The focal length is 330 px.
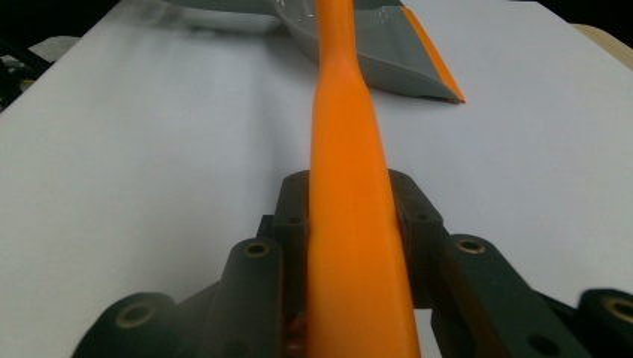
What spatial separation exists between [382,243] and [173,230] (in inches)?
4.30

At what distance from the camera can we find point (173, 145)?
186mm

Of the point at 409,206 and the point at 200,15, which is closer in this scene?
the point at 409,206

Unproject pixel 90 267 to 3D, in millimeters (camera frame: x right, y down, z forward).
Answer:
(-93, 37, 133)

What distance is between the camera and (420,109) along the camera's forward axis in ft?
0.767

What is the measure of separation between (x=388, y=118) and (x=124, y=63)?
20.0cm

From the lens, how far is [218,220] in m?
0.154

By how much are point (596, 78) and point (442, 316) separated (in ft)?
1.127

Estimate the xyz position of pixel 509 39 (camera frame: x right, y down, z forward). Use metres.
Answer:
(0.205, -0.147, 0.340)

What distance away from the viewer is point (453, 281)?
6.2cm

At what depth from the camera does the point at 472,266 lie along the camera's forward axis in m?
0.062

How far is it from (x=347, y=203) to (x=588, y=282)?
0.141m

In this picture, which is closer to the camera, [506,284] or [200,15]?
[506,284]

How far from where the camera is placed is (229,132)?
19.8 cm

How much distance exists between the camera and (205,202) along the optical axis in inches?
6.32

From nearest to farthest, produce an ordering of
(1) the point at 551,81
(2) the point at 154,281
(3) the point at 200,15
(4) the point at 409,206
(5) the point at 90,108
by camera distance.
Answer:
1. (4) the point at 409,206
2. (2) the point at 154,281
3. (5) the point at 90,108
4. (1) the point at 551,81
5. (3) the point at 200,15

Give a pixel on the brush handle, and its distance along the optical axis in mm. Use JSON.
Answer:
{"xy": [351, 149], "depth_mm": 93}

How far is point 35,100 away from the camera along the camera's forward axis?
20.4cm
